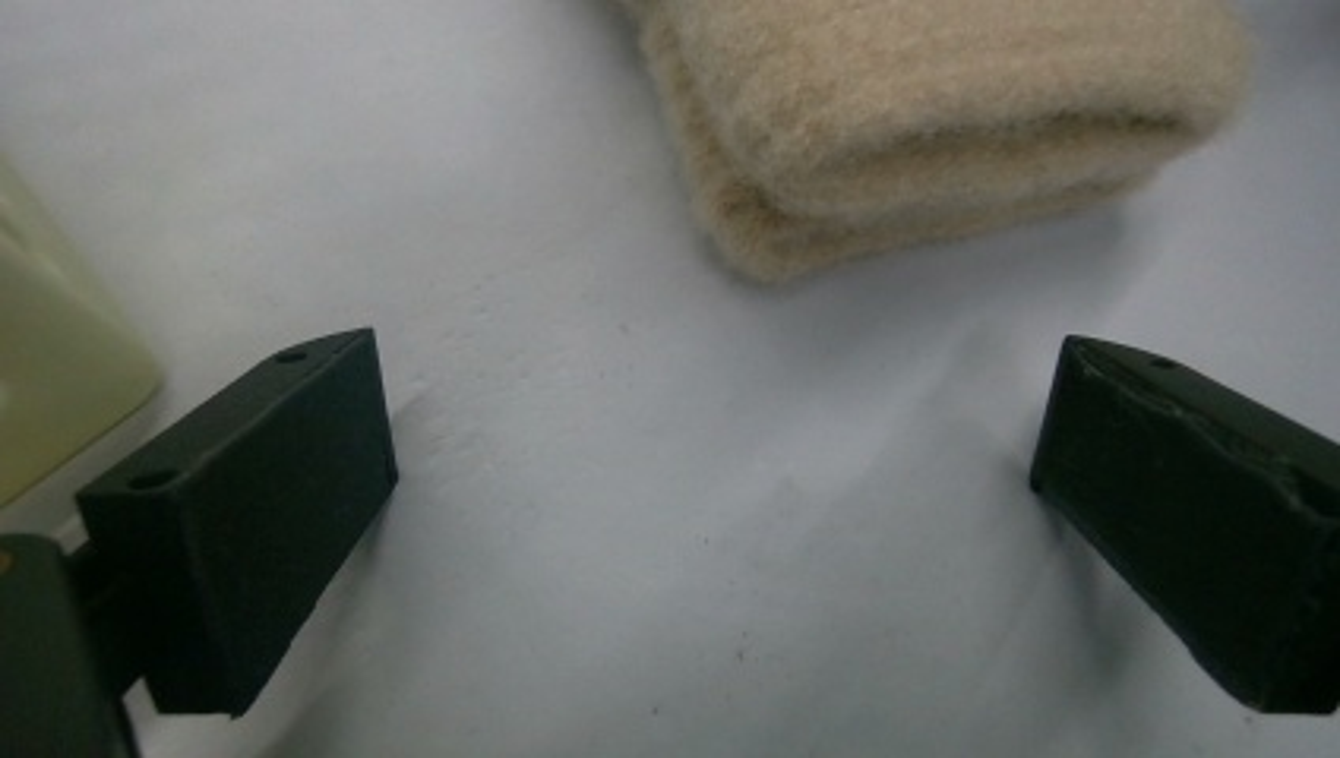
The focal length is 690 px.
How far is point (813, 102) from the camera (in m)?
0.080
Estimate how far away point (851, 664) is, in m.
0.088
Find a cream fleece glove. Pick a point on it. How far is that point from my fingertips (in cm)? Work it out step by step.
Where the fingertips would meet: at (731, 391), depth ≈ 11.2 cm
Cream fleece glove: at (889, 121), depth ≈ 7.9 cm
Forward = object depth − fingertip depth = 7.9 − 11.2 = -3.3 cm
Right of the fingertips ≈ 1.6 cm
Down from the fingertips ≈ -3.2 cm
Total distance = √(forward² + right² + down²) = √((-3.3)² + 1.6² + (-3.2)²) = 4.9 cm
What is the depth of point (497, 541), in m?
0.094
